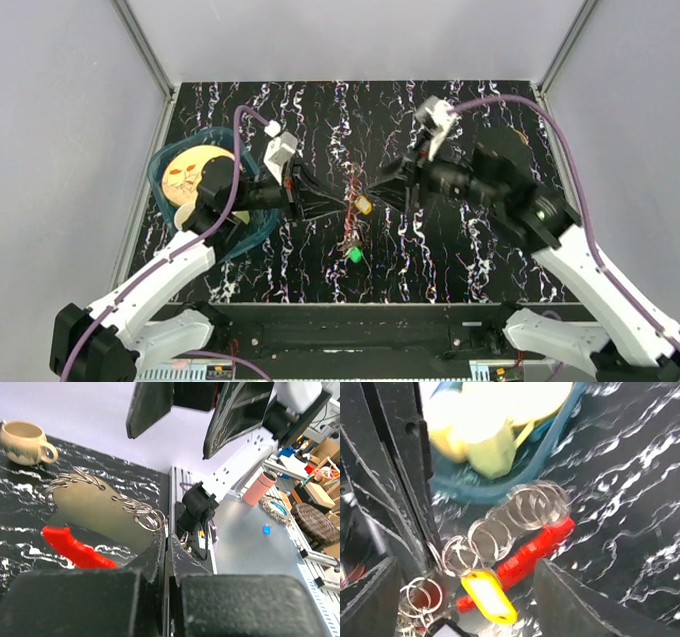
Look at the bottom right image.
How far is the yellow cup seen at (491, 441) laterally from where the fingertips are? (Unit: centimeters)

Right: 3.3 centimeters

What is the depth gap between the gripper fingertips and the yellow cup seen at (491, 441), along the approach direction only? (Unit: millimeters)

337 millimeters

